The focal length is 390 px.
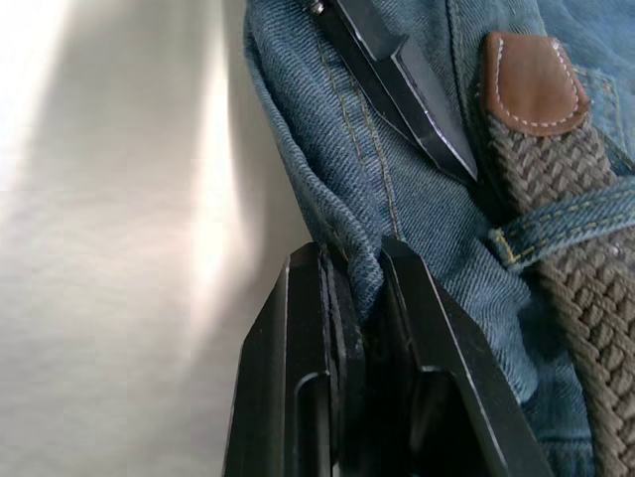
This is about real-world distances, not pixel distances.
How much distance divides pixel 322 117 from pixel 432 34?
2.22 inches

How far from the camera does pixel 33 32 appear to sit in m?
0.10

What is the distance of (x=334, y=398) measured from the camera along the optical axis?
0.203 feet

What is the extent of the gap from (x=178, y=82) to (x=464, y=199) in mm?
88

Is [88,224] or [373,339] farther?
[88,224]

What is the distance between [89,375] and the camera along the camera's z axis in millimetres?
84

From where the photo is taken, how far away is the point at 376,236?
0.09 m

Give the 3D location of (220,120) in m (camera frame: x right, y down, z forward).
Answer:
(-0.027, -0.032, 0.111)

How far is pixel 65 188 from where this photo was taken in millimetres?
94

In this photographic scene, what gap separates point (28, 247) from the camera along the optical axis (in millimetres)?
87

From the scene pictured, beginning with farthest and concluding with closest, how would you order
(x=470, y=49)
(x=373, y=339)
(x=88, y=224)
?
(x=470, y=49) → (x=88, y=224) → (x=373, y=339)

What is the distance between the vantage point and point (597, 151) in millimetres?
106

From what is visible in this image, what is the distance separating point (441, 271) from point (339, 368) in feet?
0.16

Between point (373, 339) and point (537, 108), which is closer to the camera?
point (373, 339)

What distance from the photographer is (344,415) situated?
63 mm

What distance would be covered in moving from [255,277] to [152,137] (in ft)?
0.15

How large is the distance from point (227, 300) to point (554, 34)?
0.504 ft

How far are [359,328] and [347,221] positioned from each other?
22 millimetres

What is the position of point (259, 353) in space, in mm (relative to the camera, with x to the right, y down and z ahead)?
(-9, 19, 62)

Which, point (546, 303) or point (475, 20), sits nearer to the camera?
point (546, 303)

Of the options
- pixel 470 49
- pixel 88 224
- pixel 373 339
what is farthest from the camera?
pixel 470 49

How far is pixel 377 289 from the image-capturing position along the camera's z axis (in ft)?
0.24

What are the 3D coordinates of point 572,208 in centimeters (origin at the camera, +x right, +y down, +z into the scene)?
(6.4, -0.7, 9.7)
